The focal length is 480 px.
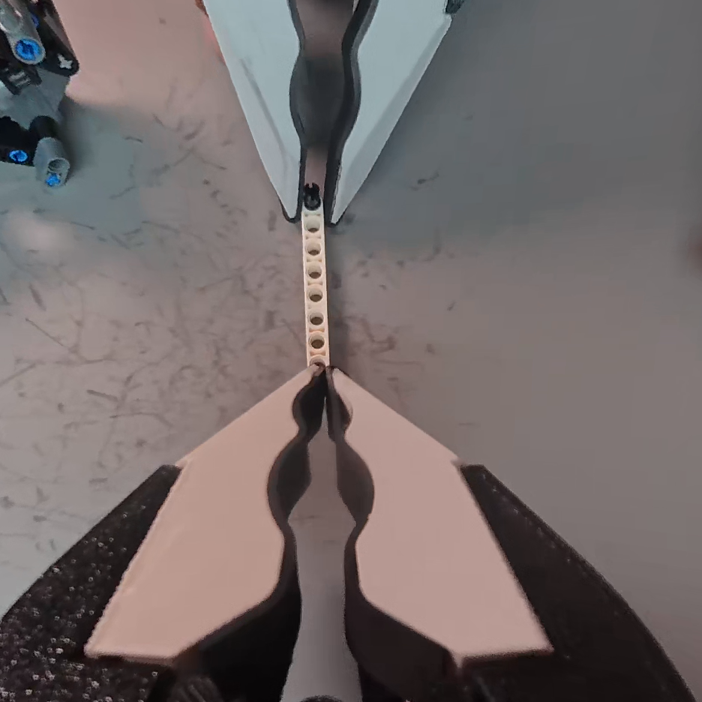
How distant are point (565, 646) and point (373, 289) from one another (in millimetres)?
134

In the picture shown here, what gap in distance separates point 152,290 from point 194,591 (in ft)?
0.425

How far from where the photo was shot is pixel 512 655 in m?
0.059

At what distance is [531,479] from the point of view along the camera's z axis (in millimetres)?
165

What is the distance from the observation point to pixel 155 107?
0.189 meters

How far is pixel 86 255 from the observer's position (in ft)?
0.573

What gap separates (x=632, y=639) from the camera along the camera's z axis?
0.062m

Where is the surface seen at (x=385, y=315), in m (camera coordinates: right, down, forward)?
(0.012, -0.011, 0.176)

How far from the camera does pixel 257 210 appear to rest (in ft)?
0.598

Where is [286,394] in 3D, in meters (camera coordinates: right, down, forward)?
(-0.016, 0.012, 0.119)

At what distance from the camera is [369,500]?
95 millimetres

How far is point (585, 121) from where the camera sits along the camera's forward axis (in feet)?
0.646
